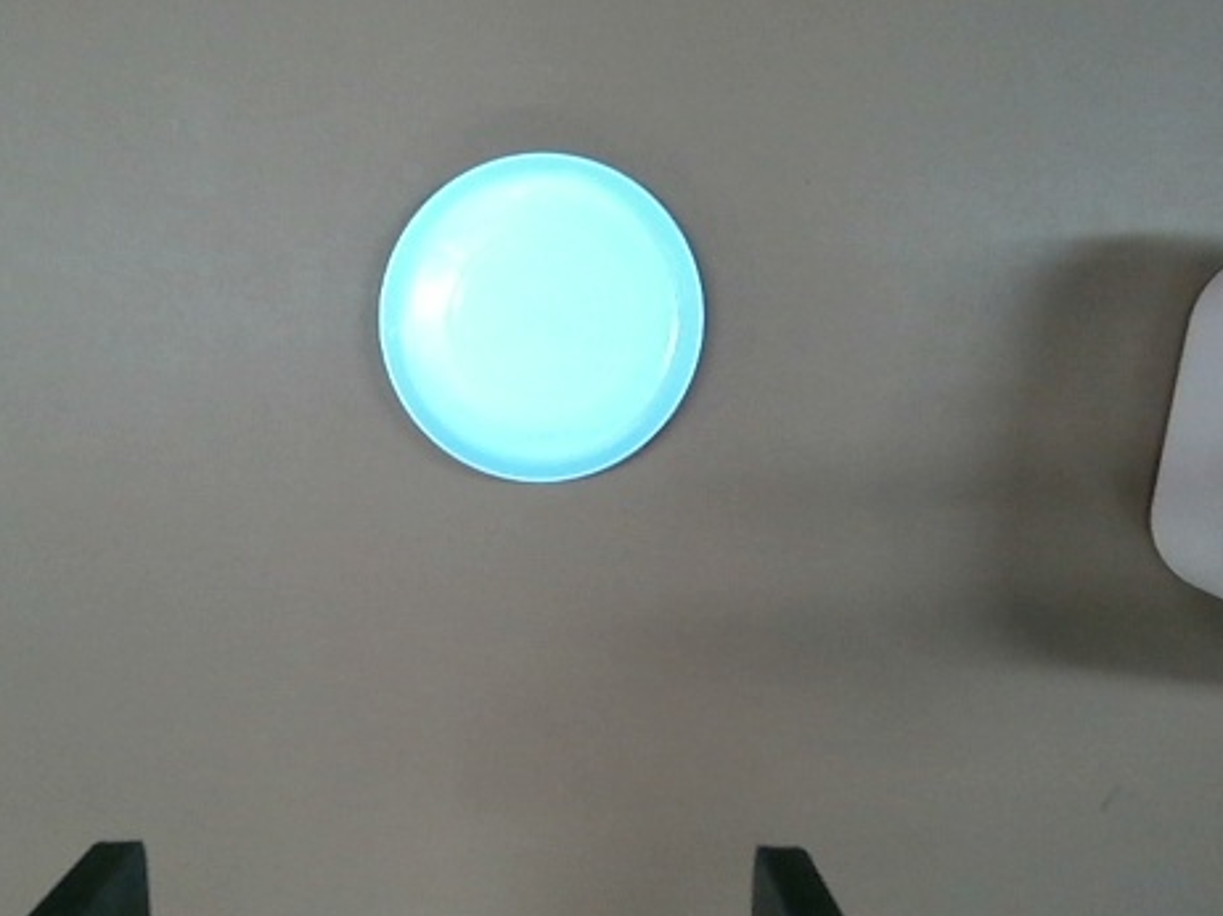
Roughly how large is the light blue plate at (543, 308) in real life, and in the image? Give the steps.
Actual size ≈ 18.5 cm
Edges: (541, 154), (541, 480)
Apparent size = 480 - 154 = 326 px
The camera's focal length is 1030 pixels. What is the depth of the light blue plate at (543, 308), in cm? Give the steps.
Distance from the camera = focal length · actual size / apparent size = 1030 · 18.5 / 326 = 58.5 cm
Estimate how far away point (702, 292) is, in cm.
59.8
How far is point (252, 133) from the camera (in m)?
0.594
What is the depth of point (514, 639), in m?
0.634
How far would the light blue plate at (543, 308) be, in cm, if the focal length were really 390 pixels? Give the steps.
Distance from the camera = focal length · actual size / apparent size = 390 · 18.5 / 326 = 22.1 cm
